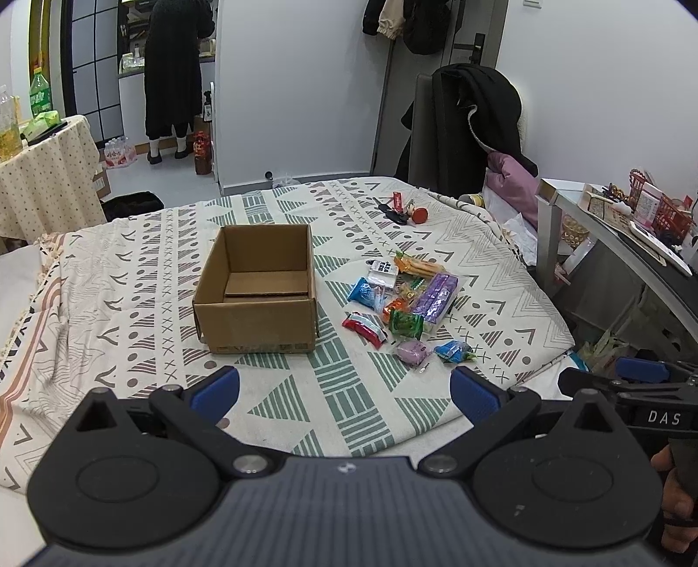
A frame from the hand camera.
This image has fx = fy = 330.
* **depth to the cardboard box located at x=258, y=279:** 54.9 centimetres
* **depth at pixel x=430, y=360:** 45.5 centimetres
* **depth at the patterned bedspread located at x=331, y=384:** 41.2 centimetres
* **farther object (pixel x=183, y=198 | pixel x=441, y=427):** pixel x=183, y=198
